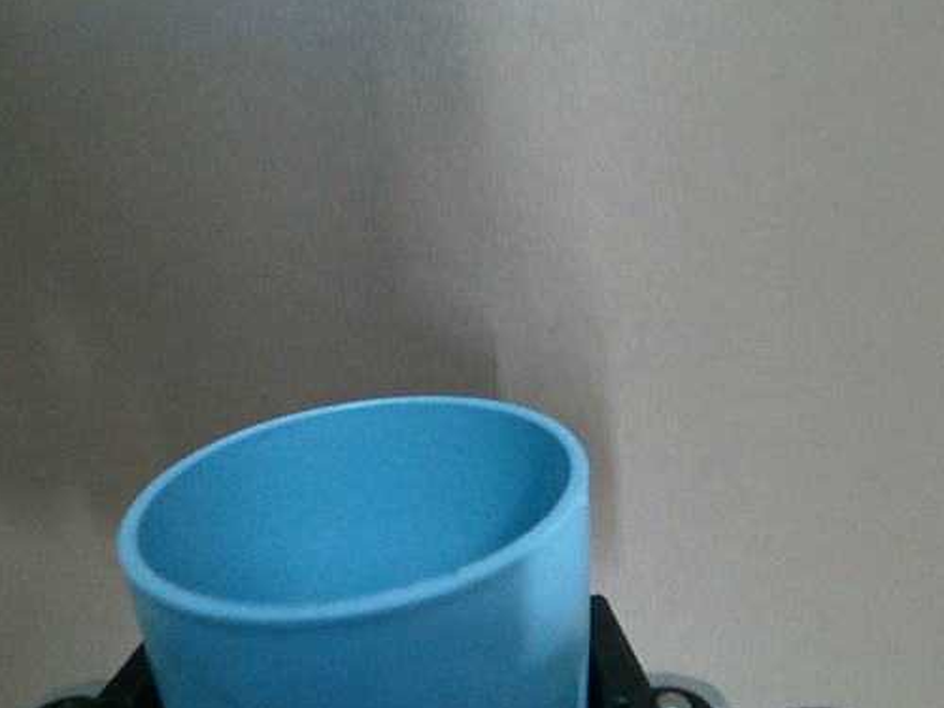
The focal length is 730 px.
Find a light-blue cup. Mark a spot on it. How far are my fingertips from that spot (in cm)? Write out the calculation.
Where the fingertips would meet: pixel (394, 622), depth ≈ 16.4 cm
Light-blue cup: pixel (359, 574), depth ≈ 15.6 cm
Forward = object depth - fingertip depth = 15.6 - 16.4 = -0.8 cm
Right of the fingertips ≈ -0.7 cm
Down from the fingertips ≈ -1.3 cm
Straight-line distance = sqrt(forward^2 + right^2 + down^2) = sqrt((-0.8)^2 + (-0.7)^2 + (-1.3)^2) = 1.7 cm
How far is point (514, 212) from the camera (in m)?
0.170
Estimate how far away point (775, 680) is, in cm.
17.9
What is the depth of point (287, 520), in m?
0.150
